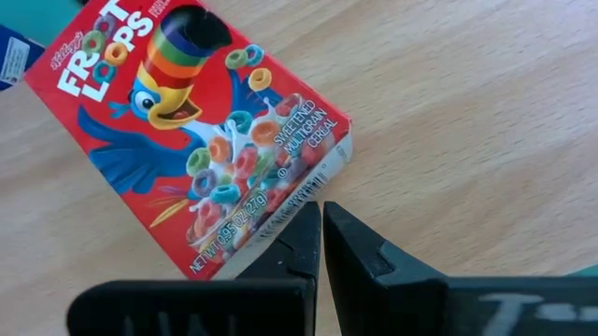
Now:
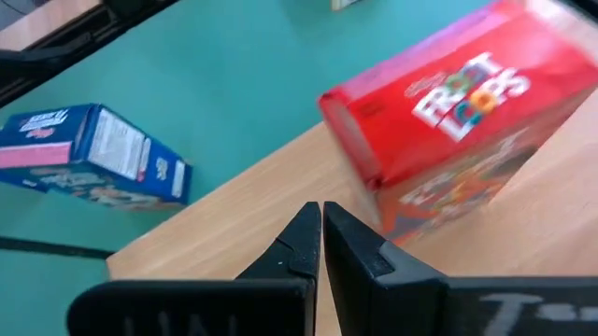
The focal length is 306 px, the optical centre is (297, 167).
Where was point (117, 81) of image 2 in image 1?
out of view
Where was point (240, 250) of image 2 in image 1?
[41, 160]
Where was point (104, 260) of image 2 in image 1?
out of view
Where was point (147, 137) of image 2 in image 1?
out of view
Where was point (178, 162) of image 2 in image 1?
[8, 43]
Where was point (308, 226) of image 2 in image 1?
on the gripper
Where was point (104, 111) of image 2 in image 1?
out of view
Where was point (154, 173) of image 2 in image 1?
out of view
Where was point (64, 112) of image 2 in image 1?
out of view
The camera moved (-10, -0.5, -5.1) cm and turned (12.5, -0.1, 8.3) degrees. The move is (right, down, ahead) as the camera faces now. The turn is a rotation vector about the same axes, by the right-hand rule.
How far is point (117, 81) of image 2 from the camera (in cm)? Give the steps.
In image 1: out of view, so can't triangulate
Depth by eye: about 35.6 cm
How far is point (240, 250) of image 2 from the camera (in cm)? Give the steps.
In image 1: (41, 160)
Lens distortion: small
Corrected for the turn = (41, 160) rotated by (-12.5, 0.1, -8.3) degrees = (40, 266)
Shift in x = 40 - 240 = -200 px
Pixels from centre = 40 - 297 = -257 px
Depth = (focal length * move right - pixels from centre * move ahead) / shift = (306 * (-10) - (-257) * (-5.1)) / (-200) = (-3060 - 1310.7) / (-200) = -4370.7 / (-200) = 21.9 cm
